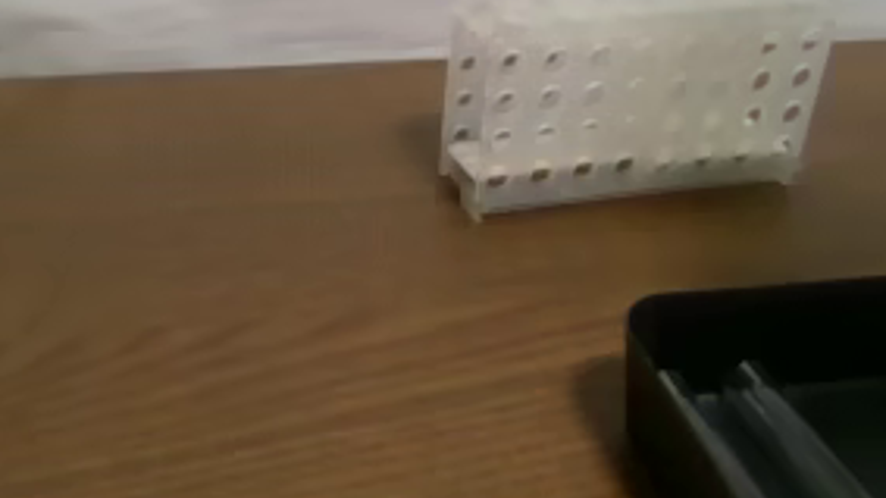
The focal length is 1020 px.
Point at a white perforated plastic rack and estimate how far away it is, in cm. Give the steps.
Pixel: (624, 95)
Edge pixels: (445, 113), (821, 68)
Apparent size = sqrt((821 - 445)^2 + (113 - 68)^2) = 379 px
True size: about 18.2 cm
Depth = focal length * true size / apparent size = 1020 * 18.2 / 379 = 49.0 cm
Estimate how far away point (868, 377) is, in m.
0.379
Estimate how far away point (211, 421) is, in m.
0.358
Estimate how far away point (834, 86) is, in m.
0.623
